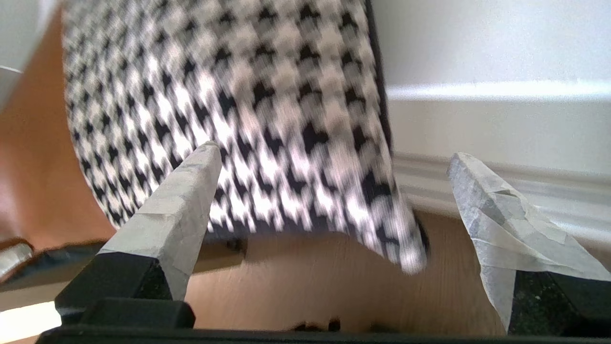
> Check: the spot at [368, 255] nearer than 0.4 m to camera? (Y/N)
N
> Which is farther from the spot the photo was taken from, the spot at [435, 144] or the spot at [424, 41]?
Of the spot at [435, 144] and the spot at [424, 41], the more remote from the camera is the spot at [435, 144].
> From the camera's viewpoint, is the spot at [390, 296] closer in than the spot at [595, 55]? (Y/N)
N
> In this picture, how far from the camera is the spot at [440, 41]?
The depth of the spot at [440, 41] is 0.188 m.
> How far is the spot at [246, 305] from me, looking through this camera?
From the viewpoint of this photo, the spot at [246, 305] is 1.030 m away.
> Distance of the spot at [440, 41] relative to the spot at [368, 255]?
In the real scene, the spot at [368, 255] and the spot at [440, 41] are separated by 0.699 m, point to point.
> distance from the spot at [424, 41] to the spot at [595, 55]?
Straight-line distance, the spot at [424, 41] to the spot at [595, 55]: 0.084 m.
